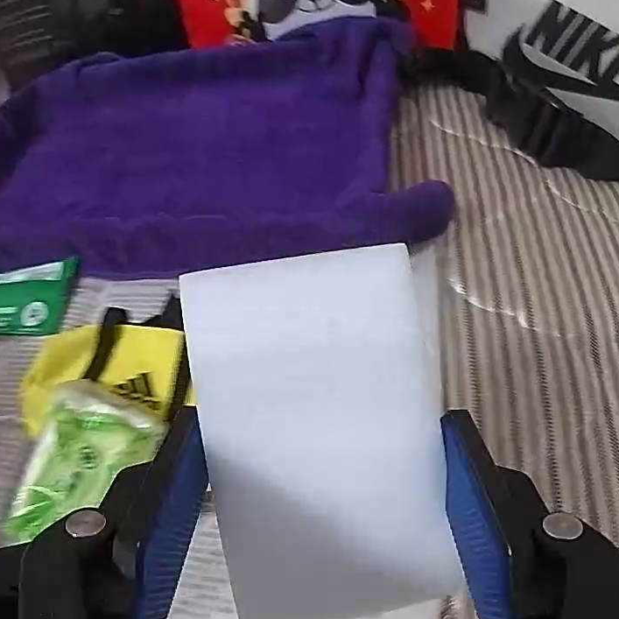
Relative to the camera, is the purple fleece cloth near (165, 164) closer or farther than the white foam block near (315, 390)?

Farther.

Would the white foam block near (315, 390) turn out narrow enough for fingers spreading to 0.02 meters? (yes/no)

No.

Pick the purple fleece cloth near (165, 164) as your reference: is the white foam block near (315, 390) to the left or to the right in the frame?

Right.

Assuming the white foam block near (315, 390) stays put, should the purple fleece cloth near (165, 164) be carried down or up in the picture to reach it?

Down.

